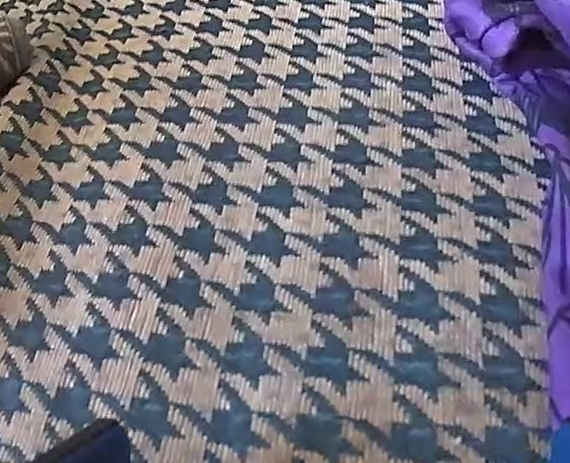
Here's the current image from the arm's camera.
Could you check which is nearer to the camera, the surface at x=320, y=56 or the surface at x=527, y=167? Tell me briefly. Should be the surface at x=527, y=167.
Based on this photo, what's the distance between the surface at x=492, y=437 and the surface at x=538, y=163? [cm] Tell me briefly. Roughly 11.1 cm in a straight line.
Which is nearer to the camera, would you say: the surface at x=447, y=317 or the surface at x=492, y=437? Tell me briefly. That would be the surface at x=492, y=437.
